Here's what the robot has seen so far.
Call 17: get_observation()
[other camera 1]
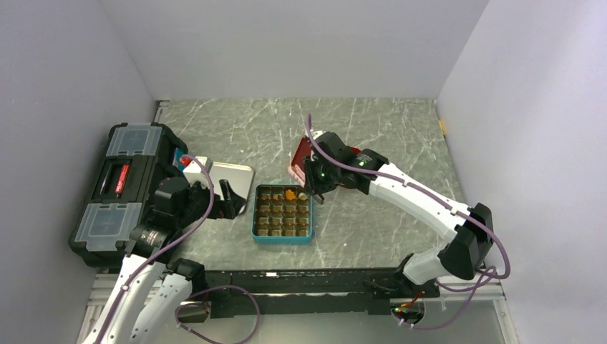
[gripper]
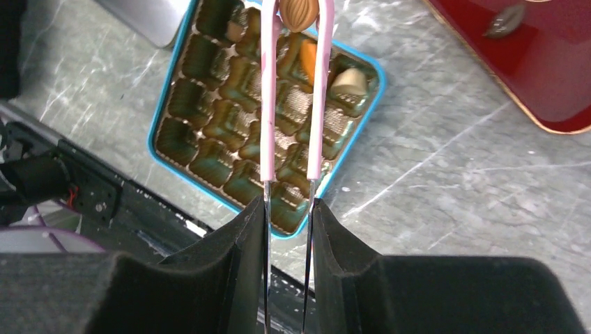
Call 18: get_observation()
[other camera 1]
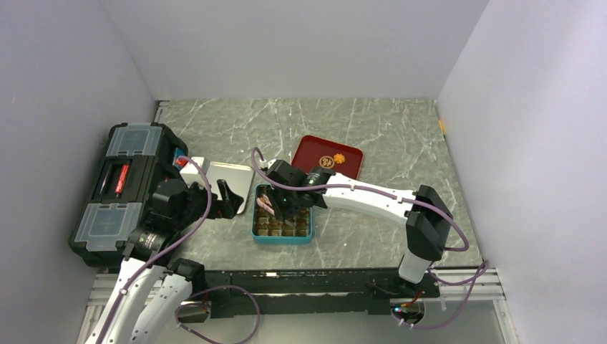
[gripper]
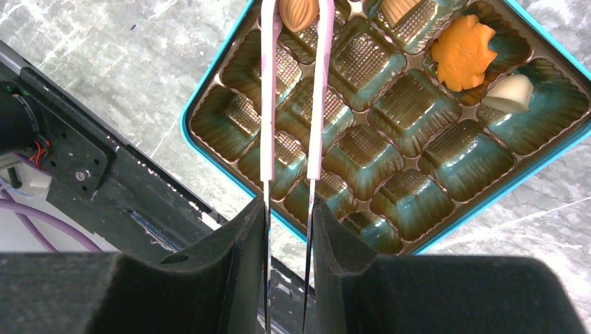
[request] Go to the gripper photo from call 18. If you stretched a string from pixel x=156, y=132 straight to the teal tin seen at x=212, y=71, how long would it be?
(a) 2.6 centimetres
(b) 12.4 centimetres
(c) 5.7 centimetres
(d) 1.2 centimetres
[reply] (b)
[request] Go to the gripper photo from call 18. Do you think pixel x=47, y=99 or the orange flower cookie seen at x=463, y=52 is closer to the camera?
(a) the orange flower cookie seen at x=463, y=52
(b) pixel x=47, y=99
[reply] (a)
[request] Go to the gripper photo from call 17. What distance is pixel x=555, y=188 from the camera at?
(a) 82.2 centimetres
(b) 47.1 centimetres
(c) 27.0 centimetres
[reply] (c)
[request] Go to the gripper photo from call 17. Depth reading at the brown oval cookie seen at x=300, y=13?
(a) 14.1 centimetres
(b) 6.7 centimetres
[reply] (a)
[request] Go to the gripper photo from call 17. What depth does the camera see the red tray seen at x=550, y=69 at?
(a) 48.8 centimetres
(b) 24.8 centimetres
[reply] (b)
